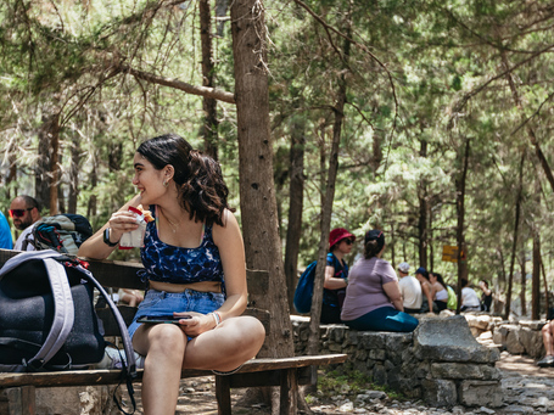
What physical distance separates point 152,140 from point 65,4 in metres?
5.69

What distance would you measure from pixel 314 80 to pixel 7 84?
3.22 m

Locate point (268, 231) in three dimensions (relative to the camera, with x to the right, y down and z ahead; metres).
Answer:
(-0.07, 0.20, 6.21)

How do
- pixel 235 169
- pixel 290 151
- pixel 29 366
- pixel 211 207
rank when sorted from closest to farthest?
pixel 29 366 → pixel 211 207 → pixel 290 151 → pixel 235 169

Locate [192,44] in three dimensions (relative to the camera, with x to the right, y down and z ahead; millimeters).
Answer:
(-863, -1668, 7875)

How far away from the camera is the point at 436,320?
7.70 meters

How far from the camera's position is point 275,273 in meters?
6.22

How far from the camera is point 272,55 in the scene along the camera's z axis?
764 cm

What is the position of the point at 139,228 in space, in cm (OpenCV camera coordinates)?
(-63, 10, 348)

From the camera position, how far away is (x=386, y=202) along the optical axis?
59.8 ft

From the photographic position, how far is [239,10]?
6.40 meters

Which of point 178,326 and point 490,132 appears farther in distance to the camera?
point 490,132

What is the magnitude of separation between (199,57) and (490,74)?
182 inches

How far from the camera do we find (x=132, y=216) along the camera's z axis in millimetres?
3462

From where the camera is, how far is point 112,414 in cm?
583

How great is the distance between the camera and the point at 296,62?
24.4ft

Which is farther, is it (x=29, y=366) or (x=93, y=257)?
(x=93, y=257)

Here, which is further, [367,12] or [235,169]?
[235,169]

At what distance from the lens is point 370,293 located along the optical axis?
8318mm

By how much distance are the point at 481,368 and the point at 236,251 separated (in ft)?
14.9

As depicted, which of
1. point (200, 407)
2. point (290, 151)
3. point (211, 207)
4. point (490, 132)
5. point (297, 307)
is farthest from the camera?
point (290, 151)

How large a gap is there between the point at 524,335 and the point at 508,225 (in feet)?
27.0

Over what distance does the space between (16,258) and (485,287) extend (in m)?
23.3
